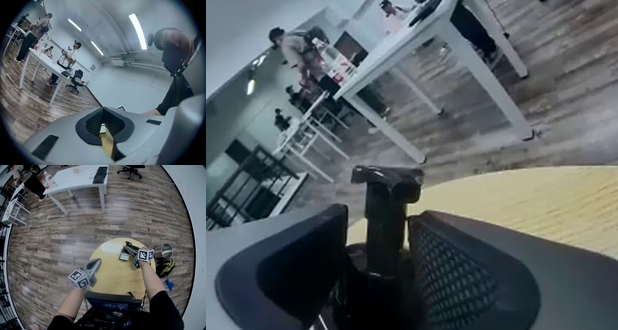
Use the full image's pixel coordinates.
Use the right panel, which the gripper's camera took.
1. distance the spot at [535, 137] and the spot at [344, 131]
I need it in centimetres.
That's roughly 388.8 centimetres.
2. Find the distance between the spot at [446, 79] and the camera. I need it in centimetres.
The depth is 252.4 centimetres.
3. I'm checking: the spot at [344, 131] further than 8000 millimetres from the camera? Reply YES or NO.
NO
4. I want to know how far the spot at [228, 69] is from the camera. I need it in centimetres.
331.6 centimetres.
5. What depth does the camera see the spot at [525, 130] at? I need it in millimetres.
About 1202 millimetres.
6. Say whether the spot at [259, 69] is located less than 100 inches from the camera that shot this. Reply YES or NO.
NO
